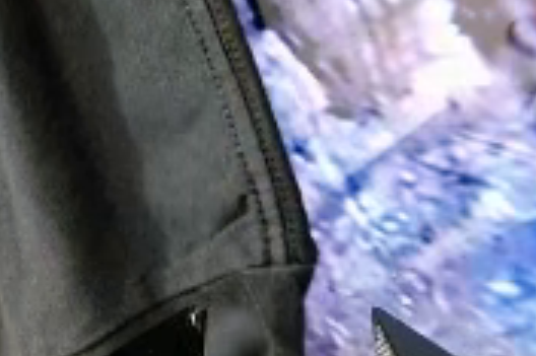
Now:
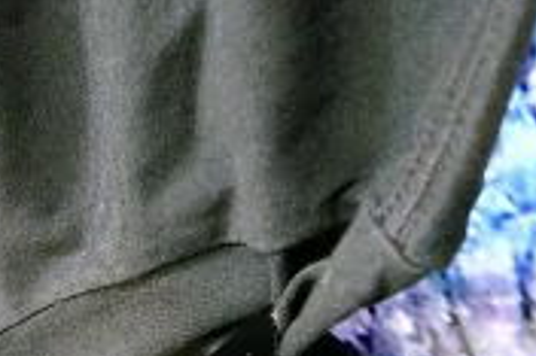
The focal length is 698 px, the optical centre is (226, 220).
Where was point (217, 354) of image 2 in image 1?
on the gripper
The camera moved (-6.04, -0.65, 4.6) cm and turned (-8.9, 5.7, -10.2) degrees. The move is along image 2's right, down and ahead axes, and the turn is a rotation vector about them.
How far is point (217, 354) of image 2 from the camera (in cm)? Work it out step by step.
Match in image 1: it moves with the camera, so can't triangulate
Depth: about 13.4 cm
